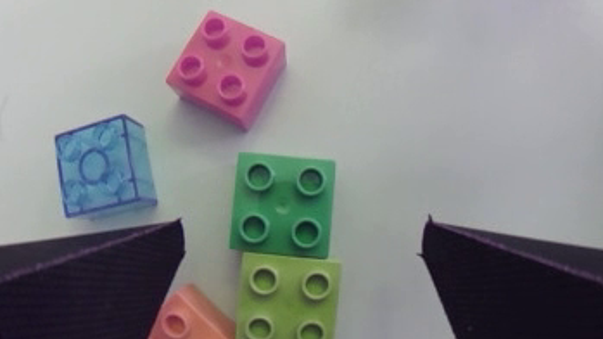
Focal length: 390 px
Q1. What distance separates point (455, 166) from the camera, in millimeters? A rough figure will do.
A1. 144

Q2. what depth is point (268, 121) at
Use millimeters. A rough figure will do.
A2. 145

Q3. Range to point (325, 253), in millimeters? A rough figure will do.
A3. 120

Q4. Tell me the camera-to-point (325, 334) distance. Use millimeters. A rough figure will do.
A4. 114

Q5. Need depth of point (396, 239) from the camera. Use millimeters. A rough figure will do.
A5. 140

